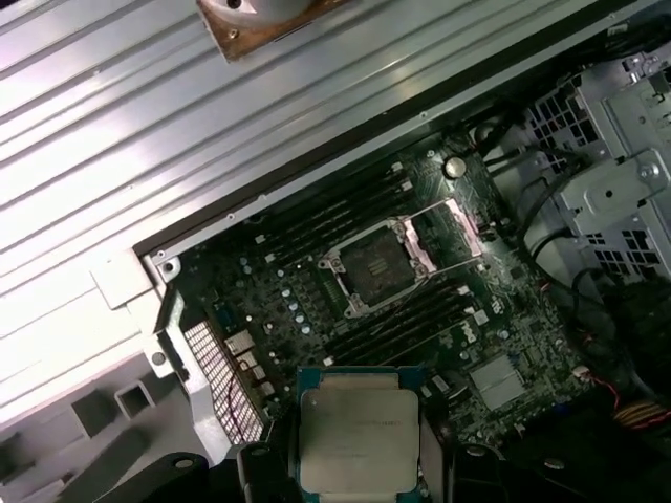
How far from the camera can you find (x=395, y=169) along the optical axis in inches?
15.52

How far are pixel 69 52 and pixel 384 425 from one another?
0.480 m

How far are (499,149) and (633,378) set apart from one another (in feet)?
0.802

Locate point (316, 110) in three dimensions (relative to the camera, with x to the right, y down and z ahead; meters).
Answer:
(-0.019, -0.152, 0.430)

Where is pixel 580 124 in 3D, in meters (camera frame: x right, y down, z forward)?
(0.211, -0.114, 0.352)

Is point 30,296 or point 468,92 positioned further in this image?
point 30,296

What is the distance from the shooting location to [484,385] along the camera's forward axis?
413 millimetres

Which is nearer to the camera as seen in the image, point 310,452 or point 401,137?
point 310,452

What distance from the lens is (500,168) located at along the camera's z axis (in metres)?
0.429

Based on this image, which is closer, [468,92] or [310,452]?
[310,452]

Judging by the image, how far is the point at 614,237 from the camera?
383 millimetres

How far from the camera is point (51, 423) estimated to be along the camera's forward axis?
426 millimetres

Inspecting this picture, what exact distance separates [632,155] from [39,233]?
56.0 cm

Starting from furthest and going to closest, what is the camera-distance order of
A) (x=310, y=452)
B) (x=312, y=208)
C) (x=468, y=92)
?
(x=312, y=208)
(x=468, y=92)
(x=310, y=452)

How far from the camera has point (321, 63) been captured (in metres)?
0.428

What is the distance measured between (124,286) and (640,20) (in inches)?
15.25

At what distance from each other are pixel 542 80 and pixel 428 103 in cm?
18.1

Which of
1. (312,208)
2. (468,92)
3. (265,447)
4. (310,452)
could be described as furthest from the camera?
(312,208)

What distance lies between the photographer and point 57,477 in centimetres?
42.6

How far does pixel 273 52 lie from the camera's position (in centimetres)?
42.6

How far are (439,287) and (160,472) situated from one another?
0.346 m

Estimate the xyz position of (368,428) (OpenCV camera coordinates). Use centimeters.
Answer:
(1.2, 6.1, 14.8)

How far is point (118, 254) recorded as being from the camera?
25.8cm
